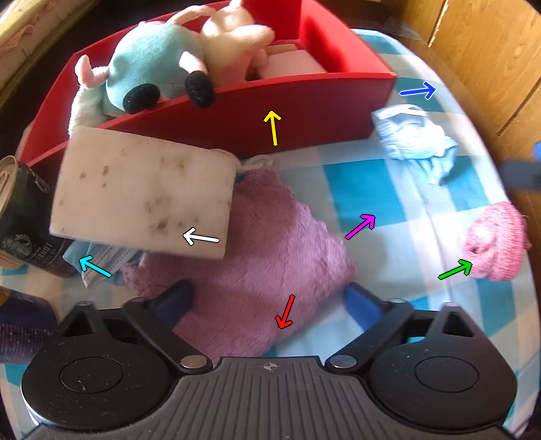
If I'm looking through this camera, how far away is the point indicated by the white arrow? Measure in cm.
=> It's roughly 12.4 cm from the lens.
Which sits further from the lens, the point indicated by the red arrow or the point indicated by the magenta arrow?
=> The point indicated by the magenta arrow, it's more distant.
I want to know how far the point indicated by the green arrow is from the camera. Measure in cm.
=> Its depth is about 13.8 cm.
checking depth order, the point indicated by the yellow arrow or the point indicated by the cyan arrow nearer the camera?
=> The point indicated by the cyan arrow is in front.
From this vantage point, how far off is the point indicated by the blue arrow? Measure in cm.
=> I'd say 22.2 cm.
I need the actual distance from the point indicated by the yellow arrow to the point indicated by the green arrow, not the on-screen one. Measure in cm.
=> approx 17.2 cm
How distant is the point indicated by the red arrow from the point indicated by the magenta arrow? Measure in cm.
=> 9.8 cm or so.
